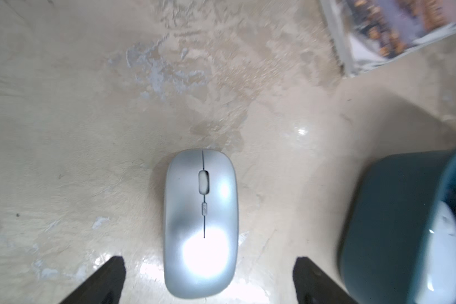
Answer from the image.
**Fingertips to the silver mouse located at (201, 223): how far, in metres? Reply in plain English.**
The Euclidean distance from the gripper fingertips to the silver mouse located at (201, 223) is 0.037 m.

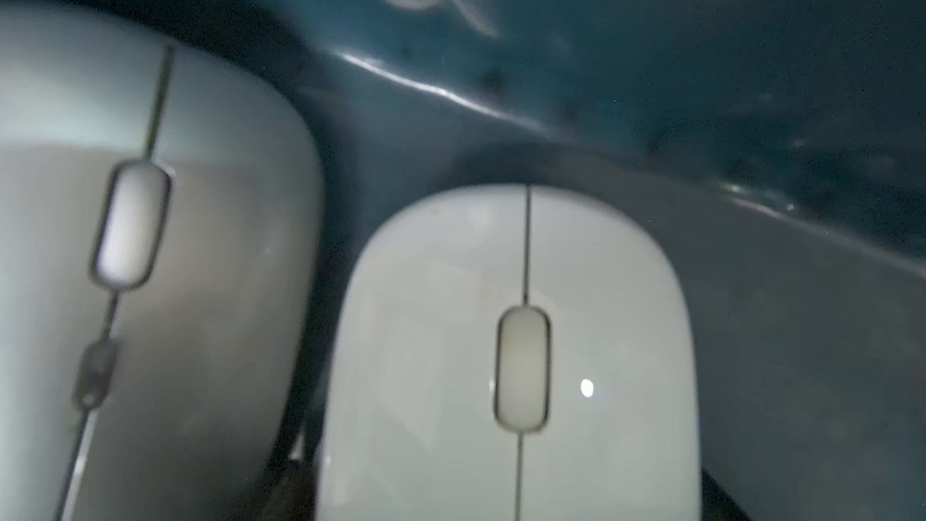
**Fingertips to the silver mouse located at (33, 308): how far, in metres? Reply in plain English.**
The Euclidean distance from the gripper fingertips to the silver mouse located at (33, 308) is 0.078 m.

